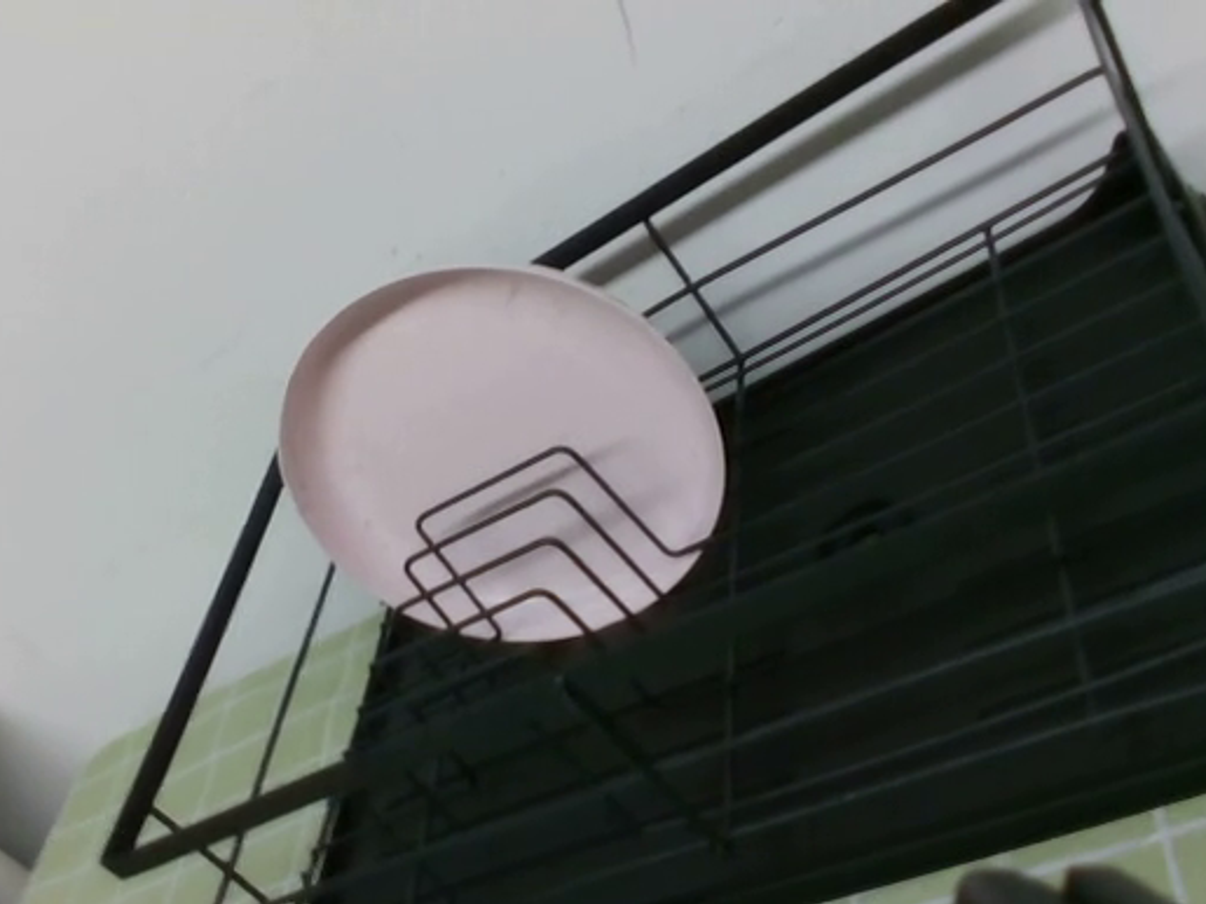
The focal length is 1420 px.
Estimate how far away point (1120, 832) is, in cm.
44.0
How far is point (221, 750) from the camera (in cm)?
76.5
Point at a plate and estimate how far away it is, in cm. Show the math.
Position in the image: (450, 375)
Edges: (282, 445), (724, 463)
Span in the image = sqrt((724 - 282)^2 + (463 - 445)^2) = 442 px
Real span: about 19.2 cm
Depth = focal length * real span / span in the image = 1420 * 19.2 / 442 = 61.7 cm
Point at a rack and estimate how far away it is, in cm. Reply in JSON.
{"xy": [1038, 607], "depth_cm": 49.8}
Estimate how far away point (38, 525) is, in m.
0.88
